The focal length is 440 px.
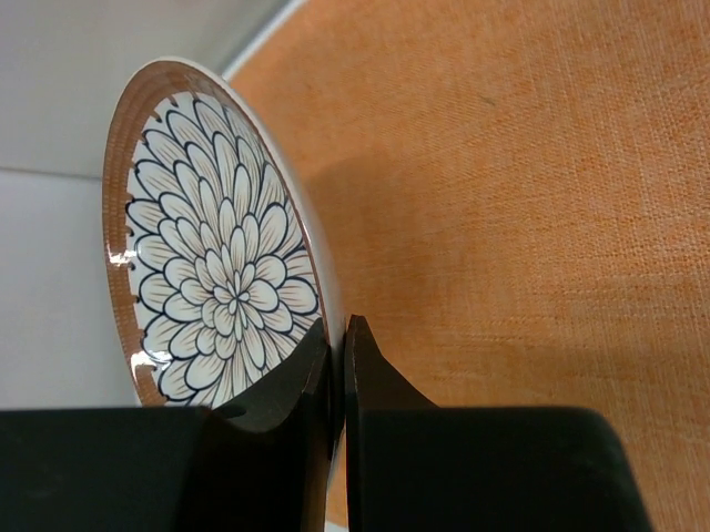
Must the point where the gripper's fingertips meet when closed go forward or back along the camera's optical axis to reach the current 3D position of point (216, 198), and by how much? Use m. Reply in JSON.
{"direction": "forward", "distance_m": 0.056}

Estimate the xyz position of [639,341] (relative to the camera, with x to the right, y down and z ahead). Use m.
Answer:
(0.110, 0.028, 0.169)

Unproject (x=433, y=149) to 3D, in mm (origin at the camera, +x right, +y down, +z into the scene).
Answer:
(42, -66, 240)

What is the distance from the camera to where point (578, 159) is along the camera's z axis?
186 millimetres

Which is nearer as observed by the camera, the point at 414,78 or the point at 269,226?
the point at 269,226

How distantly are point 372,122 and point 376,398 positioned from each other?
22.4 cm

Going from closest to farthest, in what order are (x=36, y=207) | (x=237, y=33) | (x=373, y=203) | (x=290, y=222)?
(x=290, y=222), (x=373, y=203), (x=237, y=33), (x=36, y=207)

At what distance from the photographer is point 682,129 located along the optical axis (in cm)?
15.8

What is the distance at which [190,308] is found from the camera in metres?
0.24

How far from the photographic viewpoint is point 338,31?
0.29 m

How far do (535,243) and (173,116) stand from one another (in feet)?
0.58

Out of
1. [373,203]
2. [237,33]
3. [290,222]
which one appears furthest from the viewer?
[237,33]

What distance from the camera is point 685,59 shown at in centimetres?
15.5

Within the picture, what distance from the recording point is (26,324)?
0.65 m

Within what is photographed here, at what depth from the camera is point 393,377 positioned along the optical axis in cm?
9.2

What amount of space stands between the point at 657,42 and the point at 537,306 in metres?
0.11

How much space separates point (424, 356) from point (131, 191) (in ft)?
0.61

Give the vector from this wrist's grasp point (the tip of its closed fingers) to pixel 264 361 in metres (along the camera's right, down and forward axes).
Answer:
(-0.037, 0.023, 0.052)

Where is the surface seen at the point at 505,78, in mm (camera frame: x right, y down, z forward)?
(71, -91, 208)

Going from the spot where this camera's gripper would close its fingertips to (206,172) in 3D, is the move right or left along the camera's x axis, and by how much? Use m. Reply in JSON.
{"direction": "left", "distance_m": 0.065}

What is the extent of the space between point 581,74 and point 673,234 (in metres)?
0.08

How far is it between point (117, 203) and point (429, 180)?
175 mm

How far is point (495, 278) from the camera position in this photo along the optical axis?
0.705 feet

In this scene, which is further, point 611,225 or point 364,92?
point 364,92

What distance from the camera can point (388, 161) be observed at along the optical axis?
0.26 metres

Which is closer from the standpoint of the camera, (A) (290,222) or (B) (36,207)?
(A) (290,222)

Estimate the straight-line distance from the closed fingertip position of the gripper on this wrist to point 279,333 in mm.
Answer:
50
